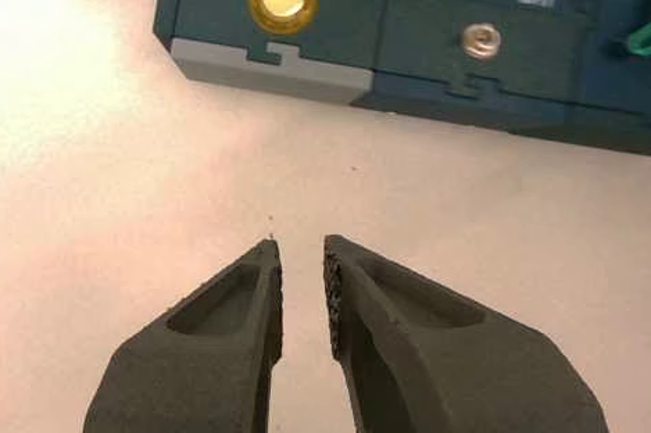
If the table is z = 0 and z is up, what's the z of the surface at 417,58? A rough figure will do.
It's 87 millimetres up.
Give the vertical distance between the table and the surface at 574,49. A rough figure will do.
Its height is 87 millimetres.
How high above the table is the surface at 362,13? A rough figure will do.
It's 87 millimetres up.
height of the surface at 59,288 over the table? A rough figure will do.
Its height is 0 millimetres.
